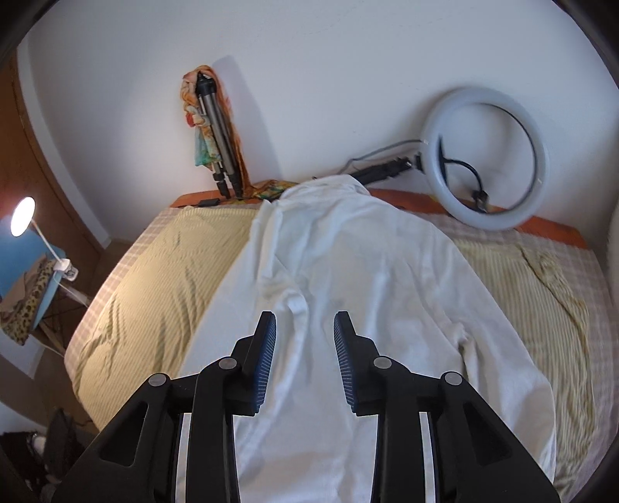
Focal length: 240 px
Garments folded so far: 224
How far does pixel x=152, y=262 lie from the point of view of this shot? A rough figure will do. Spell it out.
forty-six centimetres

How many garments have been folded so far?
224 garments

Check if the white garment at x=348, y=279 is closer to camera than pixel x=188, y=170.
yes

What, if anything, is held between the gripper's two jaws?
Nothing is held between the gripper's jaws.

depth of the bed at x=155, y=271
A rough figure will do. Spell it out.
forty-four centimetres

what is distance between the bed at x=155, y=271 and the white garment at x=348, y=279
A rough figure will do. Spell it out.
forty centimetres

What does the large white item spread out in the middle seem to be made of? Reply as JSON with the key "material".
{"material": "fabric"}

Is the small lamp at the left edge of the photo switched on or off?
The small lamp is switched on.

